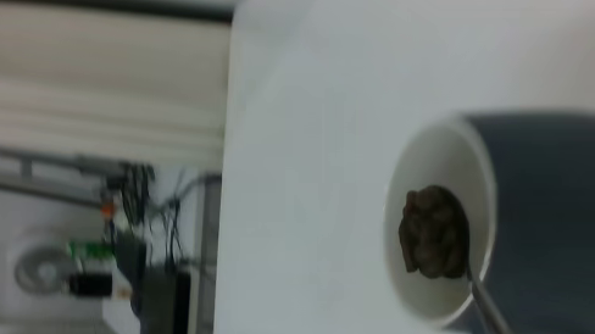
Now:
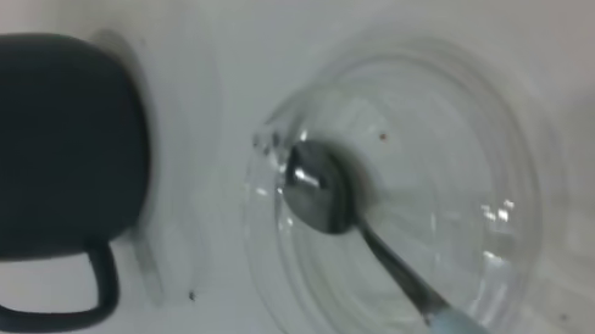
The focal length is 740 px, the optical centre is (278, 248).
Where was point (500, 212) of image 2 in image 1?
out of view
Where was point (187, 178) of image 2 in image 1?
out of view
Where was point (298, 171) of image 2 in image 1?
out of view
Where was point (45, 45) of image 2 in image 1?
out of view
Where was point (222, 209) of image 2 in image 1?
out of view
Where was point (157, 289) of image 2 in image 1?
out of view
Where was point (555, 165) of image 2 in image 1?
out of view
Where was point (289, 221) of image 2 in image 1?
out of view
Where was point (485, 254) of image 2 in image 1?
out of view
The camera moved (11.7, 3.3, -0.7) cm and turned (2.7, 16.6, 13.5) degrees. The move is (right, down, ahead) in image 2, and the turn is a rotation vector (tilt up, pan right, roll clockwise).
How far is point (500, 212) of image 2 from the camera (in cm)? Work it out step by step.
In image 1: out of view, so can't triangulate
Estimated depth ≈ 17.2 cm
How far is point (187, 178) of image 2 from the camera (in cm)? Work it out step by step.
In image 1: out of view, so can't triangulate
Estimated depth ≈ 28.1 cm
